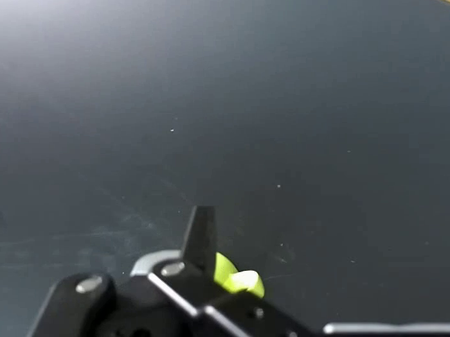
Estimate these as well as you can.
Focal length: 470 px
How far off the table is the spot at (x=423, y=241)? 0 mm
